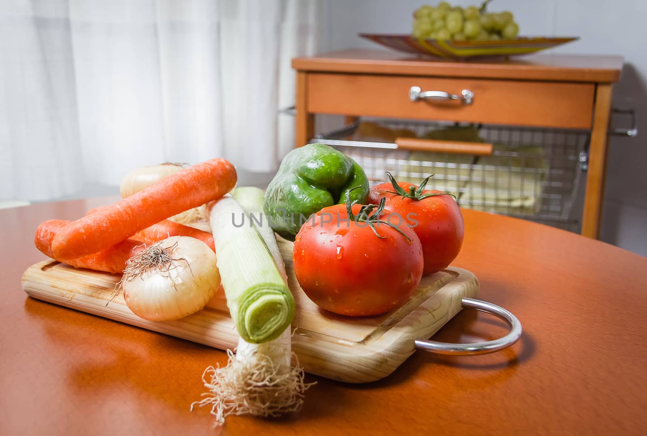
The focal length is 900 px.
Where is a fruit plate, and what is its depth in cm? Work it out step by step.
Pixel: (466, 46)
Edge pixels: (359, 35), (576, 39)
Apparent size = sqrt((576 - 359)**2 + (39 - 35)**2) = 217 px
Physical size ~ 31.6 cm
Depth = focal length * physical size / apparent size = 900 * 31.6 / 217 = 131.1 cm
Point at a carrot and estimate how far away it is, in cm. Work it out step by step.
Pixel: (145, 209)
Edge pixels: (51, 251), (234, 169)
Apparent size = sqrt((234 - 51)**2 + (251 - 169)**2) = 201 px
Physical size ~ 15.7 cm
Depth = focal length * physical size / apparent size = 900 * 15.7 / 201 = 70.3 cm
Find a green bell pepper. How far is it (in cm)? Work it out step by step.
Pixel: (311, 186)
Edge pixels: (266, 213), (354, 160)
Apparent size = sqrt((354 - 266)**2 + (213 - 160)**2) = 103 px
Physical size ~ 7.8 cm
Depth = focal length * physical size / apparent size = 900 * 7.8 / 103 = 68.2 cm
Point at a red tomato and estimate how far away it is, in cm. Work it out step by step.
Pixel: (356, 264)
Edge pixels: (294, 250), (419, 278)
Apparent size = sqrt((419 - 294)**2 + (278 - 250)**2) = 128 px
Physical size ~ 8.4 cm
Depth = focal length * physical size / apparent size = 900 * 8.4 / 128 = 59.1 cm
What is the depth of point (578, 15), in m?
1.627
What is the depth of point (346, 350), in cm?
57.2
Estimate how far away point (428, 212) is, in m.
0.657
